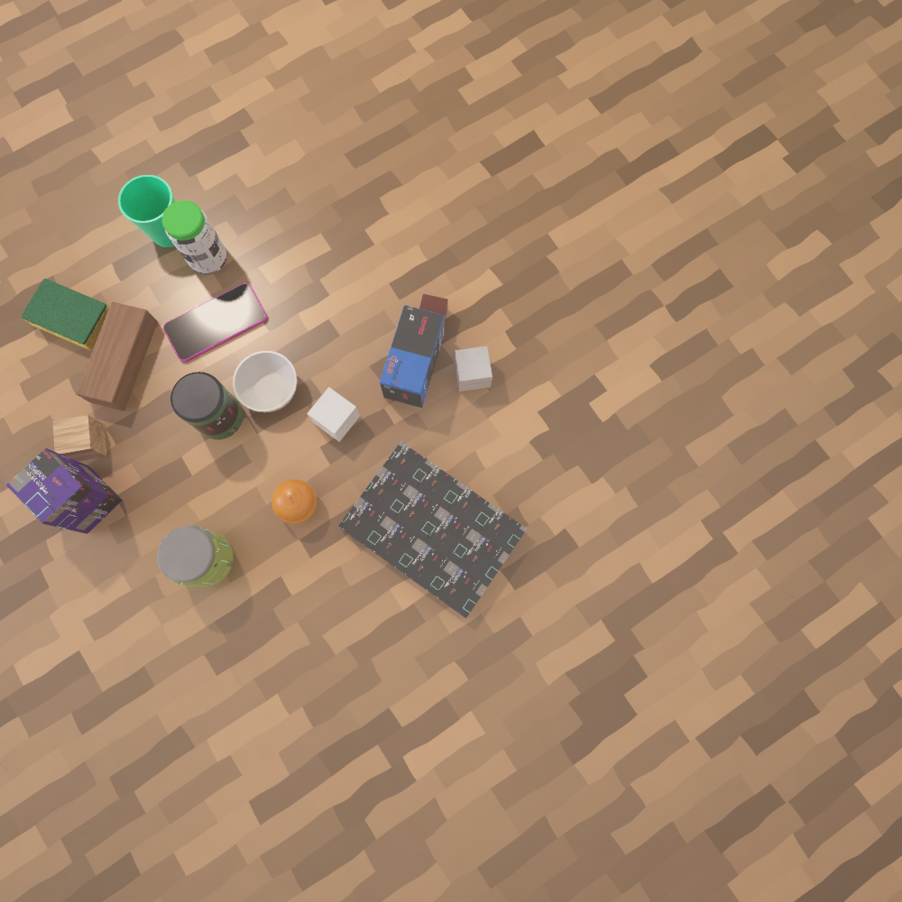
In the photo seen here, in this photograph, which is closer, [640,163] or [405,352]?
[405,352]

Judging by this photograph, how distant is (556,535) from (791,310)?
1.747 ft

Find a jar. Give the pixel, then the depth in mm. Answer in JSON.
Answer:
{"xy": [194, 236], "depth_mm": 1063}

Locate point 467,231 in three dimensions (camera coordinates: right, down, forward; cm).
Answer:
(2.8, -36.2, 119.2)

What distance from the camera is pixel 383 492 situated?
1.069 m

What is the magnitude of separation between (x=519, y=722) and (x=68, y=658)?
2.137 ft

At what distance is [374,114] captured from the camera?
48.81 inches

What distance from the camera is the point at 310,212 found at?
47.13 inches

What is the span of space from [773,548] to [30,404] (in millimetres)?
1155

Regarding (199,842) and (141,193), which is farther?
(141,193)

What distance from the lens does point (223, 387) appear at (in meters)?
1.026

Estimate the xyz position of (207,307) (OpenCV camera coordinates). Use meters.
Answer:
(-0.388, -0.229, 1.149)

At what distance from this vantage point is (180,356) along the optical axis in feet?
3.709

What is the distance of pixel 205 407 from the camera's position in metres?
1.007

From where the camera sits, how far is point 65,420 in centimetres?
106.1

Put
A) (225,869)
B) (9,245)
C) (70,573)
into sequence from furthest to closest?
(9,245) → (70,573) → (225,869)

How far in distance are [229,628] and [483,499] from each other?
41.3 centimetres

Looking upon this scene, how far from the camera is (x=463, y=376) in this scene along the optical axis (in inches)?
42.66

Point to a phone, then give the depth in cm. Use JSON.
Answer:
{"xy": [215, 322], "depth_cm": 114.4}
